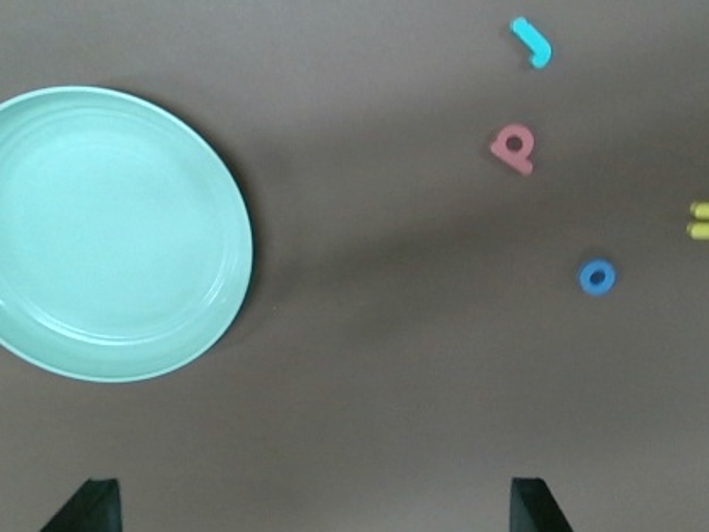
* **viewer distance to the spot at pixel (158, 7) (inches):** 15
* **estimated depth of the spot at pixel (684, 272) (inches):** 18
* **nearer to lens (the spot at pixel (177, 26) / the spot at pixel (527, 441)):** spot at pixel (177, 26)
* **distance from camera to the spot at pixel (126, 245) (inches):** 17
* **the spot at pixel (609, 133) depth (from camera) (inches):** 17
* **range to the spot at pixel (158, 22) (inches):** 16
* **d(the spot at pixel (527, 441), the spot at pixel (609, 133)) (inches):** 9
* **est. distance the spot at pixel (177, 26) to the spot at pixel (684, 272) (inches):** 15
